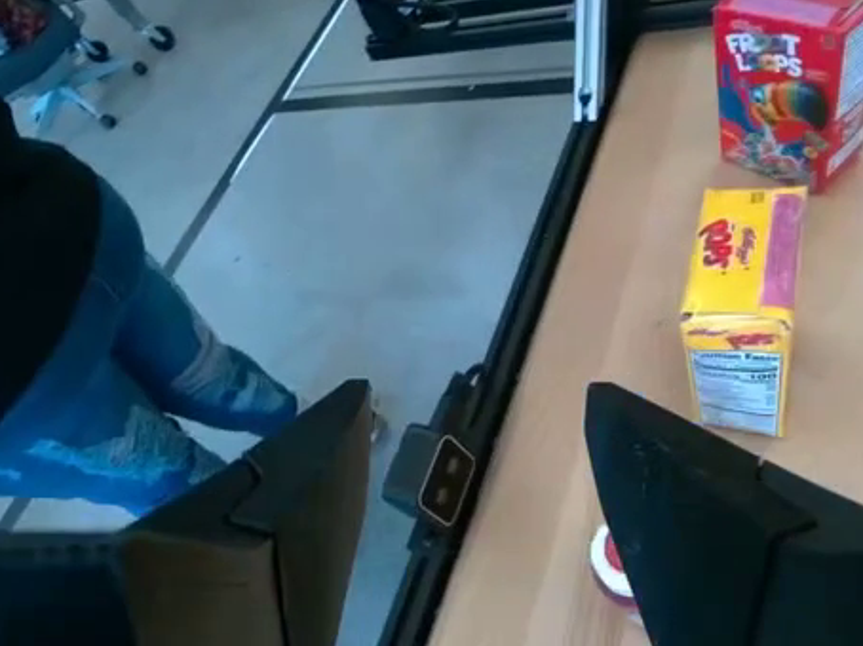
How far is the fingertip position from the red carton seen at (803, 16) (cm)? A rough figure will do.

32 centimetres

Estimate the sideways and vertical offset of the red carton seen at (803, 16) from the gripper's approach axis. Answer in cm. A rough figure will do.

right by 18 centimetres; up by 8 centimetres

